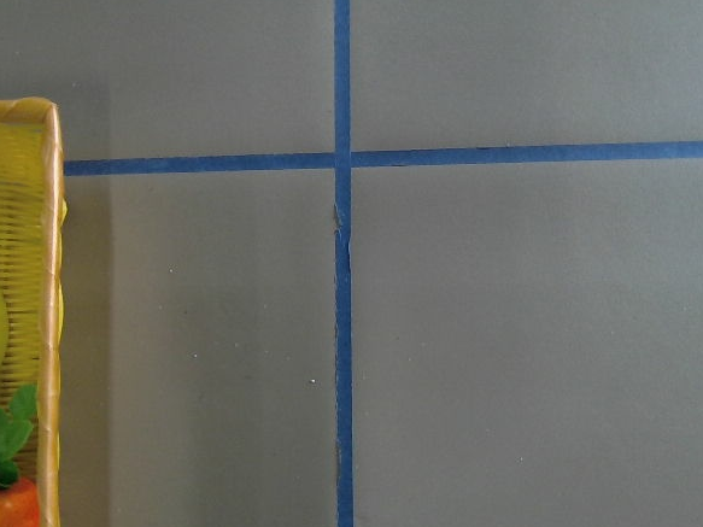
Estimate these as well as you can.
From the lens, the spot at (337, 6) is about 36.4 centimeters away.
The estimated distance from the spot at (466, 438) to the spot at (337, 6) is 28.7 centimeters.
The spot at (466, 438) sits 34.4 centimeters from the camera.
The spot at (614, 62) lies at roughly 34.6 centimeters from the camera.
